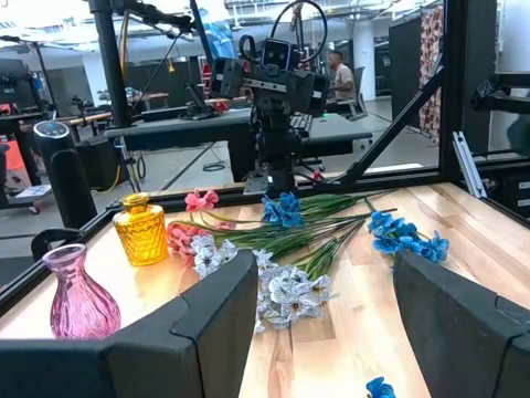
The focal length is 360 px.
Q1. Which way, up or down in the image, would the yellow vase at (138, 221) have to slide to end up at the pink vase at (84, 307)?
A1. Down.

Q2. quick depth q: does the pink vase at (84, 307) need to go farther from the cam or closer to the cam to get to the yellow vase at (138, 221)?
A2. Farther.

